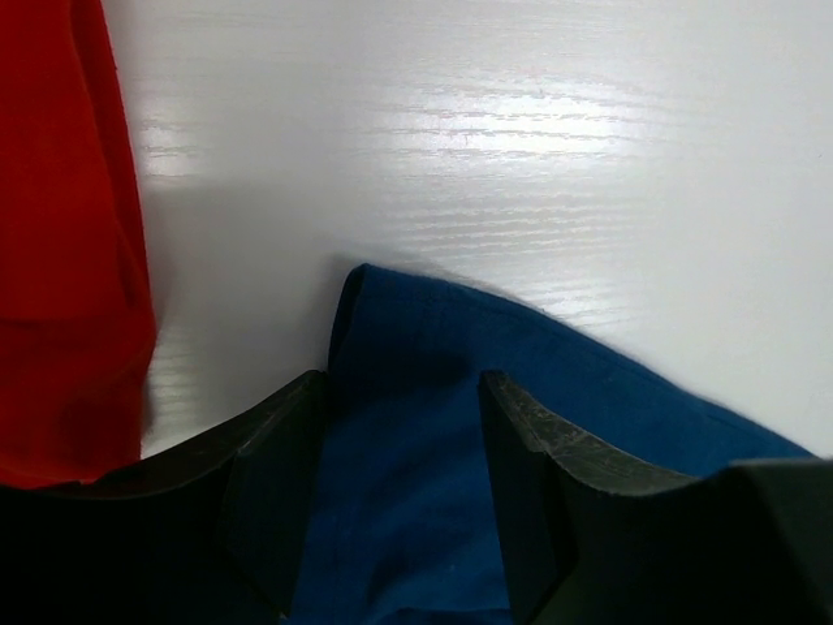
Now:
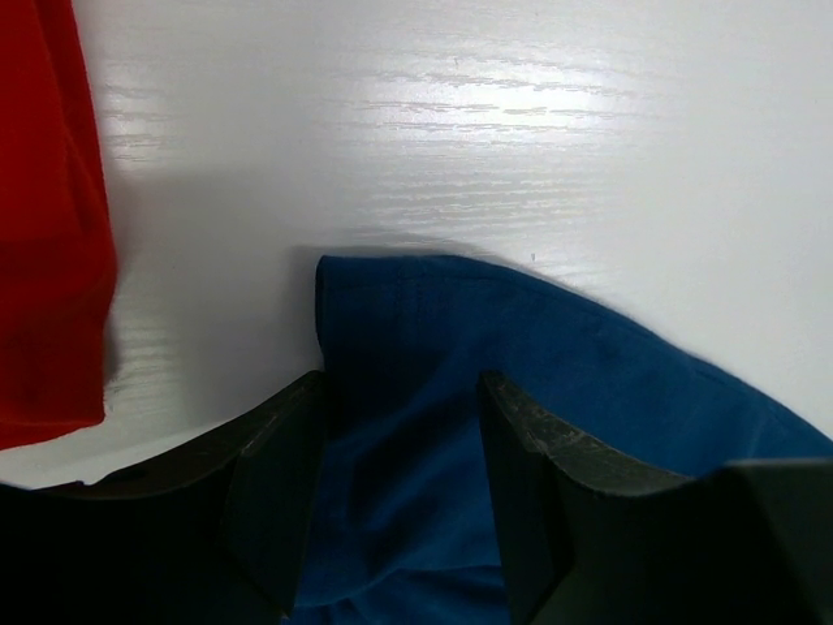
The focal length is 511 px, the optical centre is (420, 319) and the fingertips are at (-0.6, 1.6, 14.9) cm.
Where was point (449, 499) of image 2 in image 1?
[459, 531]
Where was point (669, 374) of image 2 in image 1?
[681, 420]
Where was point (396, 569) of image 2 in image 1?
[405, 606]
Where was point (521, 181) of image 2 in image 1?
[541, 215]
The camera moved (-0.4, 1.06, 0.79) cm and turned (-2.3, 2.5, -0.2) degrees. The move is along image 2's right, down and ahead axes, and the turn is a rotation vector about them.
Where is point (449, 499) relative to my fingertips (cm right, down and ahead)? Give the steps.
Match in image 1: (459, 531)
Lens distortion: small
Without the rotation = (459, 531) rotated by (2.3, -2.5, 0.2) degrees = (436, 507)
Disparity in x = 436 - 449 = -13 px
Pixels from centre = 436 - 420 = 16 px
Depth = (focal length * move right - pixels from centre * move ahead) / disparity = (511 * (-0.4) - 16 * 0.79) / (-13) = (-204.4 - 12.64) / (-13) = -217.04 / (-13) = 16.7 cm
Right of the camera = (x - centre x) * depth / focal length = (449 - 420) * 16.7 / 511 = 0.9 cm
Down from the camera = (y - centre y) * depth / focal length = (499 - 319) * 16.7 / 511 = 5.9 cm
Offset = (right, down, depth) - fingertips = (0.9, 5.9, 16.7) - (-0.6, 1.6, 14.9) = (1.5, 4.3, 1.8) cm
Between the fingers? no
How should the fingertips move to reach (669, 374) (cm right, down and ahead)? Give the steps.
Match in image 1: (681, 420)
Lens distortion: small
Without the rotation = (681, 420) rotated by (2.3, -2.5, 0.2) degrees = (651, 398)
Disparity in y = 398 - 374 = 24 px
Pixels from centre = 398 - 319 = 79 px
Depth = (focal length * move down - pixels from centre * move ahead) / disparity = (511 * 1.06 - 79 * 0.79) / 24 = (541.66 - 62.41) / 24 = 479.25 / 24 = 20.0 cm
Right of the camera ≈ 9.9 cm
Down from the camera ≈ 2.2 cm
Offset = (right, down, depth) - fingertips = (9.9, 2.2, 20.0) - (-0.6, 1.6, 14.9) = (10.5, 0.6, 5.1) cm
Between the fingers? no
